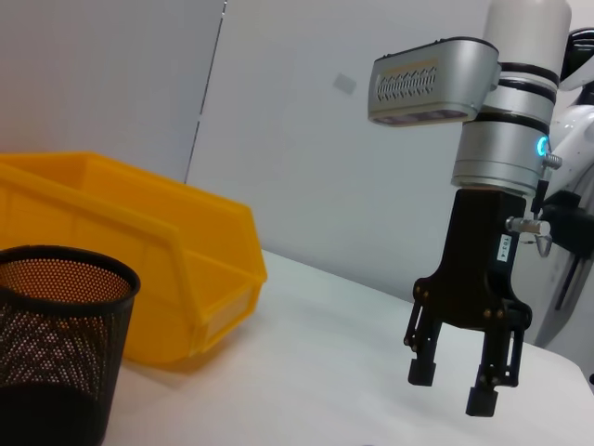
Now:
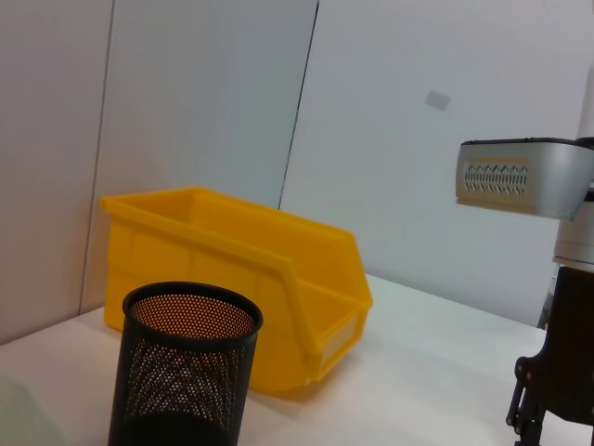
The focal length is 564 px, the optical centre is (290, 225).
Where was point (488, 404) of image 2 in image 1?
[371, 376]
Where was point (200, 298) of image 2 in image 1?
[77, 264]
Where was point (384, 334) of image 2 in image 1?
[279, 309]
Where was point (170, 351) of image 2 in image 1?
[36, 316]
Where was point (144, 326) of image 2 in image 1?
[6, 290]
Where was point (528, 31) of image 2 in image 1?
[431, 21]
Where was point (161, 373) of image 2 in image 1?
[23, 342]
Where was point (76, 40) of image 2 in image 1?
out of view
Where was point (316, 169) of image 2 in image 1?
[222, 144]
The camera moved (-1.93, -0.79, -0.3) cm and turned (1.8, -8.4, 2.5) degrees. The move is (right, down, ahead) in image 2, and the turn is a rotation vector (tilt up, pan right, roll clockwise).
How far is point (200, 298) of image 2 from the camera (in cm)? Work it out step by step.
In image 1: (77, 264)
Lens distortion: small
Corrected for the turn = (77, 264) rotated by (-1.8, 8.4, -2.5) degrees = (169, 287)
Disparity in x = 169 - 200 = -31 px
Pixels from centre = 169 - 290 = -121 px
Depth = (focal length * move right - pixels from centre * move ahead) / disparity = (564 * (-1.93) - (-121) * (-0.3)) / (-31) = (-1088.52 - 36.3) / (-31) = -1124.82 / (-31) = 36.3 cm
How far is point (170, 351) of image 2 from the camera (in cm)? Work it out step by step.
In image 1: (36, 316)
Lens distortion: small
Corrected for the turn = (36, 316) rotated by (-1.8, 8.4, -2.5) degrees = (133, 338)
Disparity in x = 133 - 170 = -37 px
Pixels from centre = 133 - 290 = -157 px
Depth = (focal length * move right - pixels from centre * move ahead) / disparity = (564 * (-1.93) - (-157) * (-0.3)) / (-37) = (-1088.52 - 47.1) / (-37) = -1135.62 / (-37) = 30.7 cm
